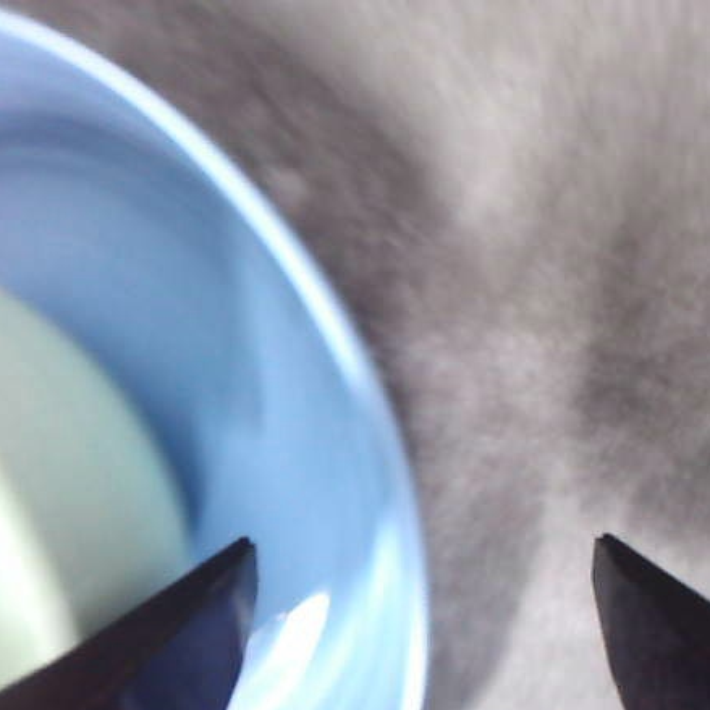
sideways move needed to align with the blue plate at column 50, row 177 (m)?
left by 0.073 metres
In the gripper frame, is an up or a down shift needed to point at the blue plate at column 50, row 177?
up
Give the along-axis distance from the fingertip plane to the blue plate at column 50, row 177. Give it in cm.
4.5 centimetres
